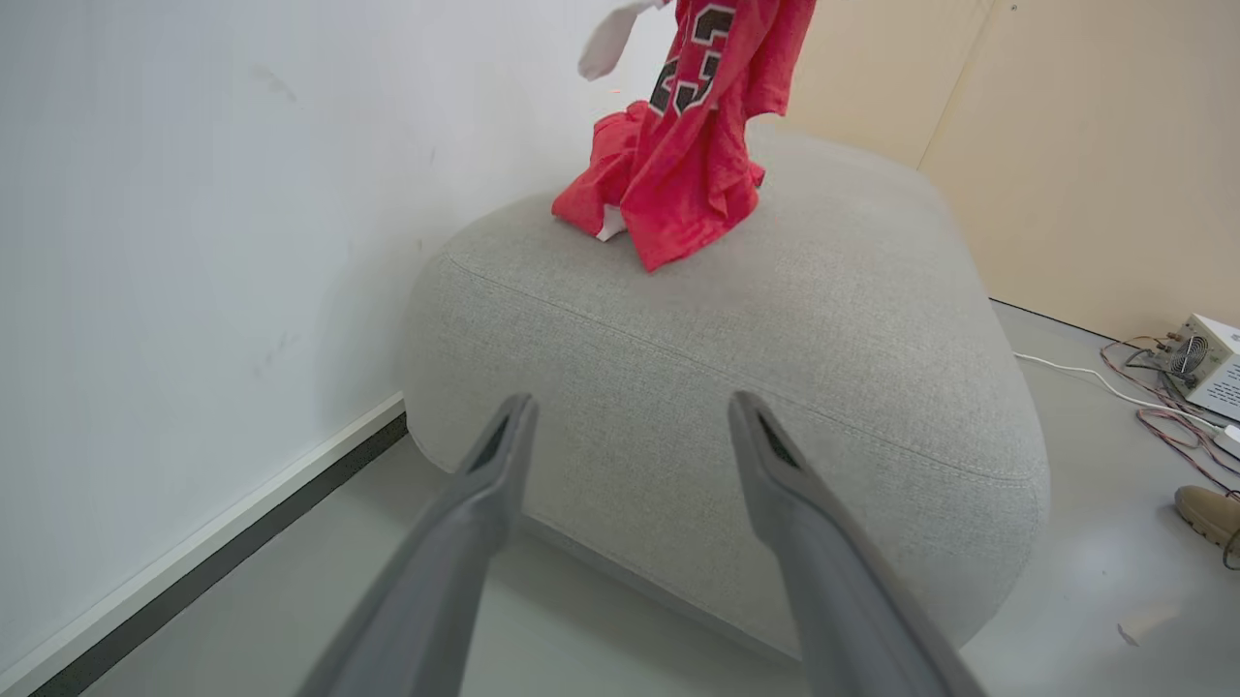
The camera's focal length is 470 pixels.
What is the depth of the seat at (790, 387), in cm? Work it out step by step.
Real size ≈ 50.6 cm
Opposite edges: (462, 230), (1046, 511)
Size in pixels = √((1046 − 462)² + (511 − 230)²) = 648 px
Distance from the camera = focal length × real size ÷ size in pixels = 470 × 50.6 ÷ 648 = 36.7 cm
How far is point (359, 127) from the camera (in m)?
0.43
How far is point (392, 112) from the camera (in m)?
0.46
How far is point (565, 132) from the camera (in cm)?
73.9
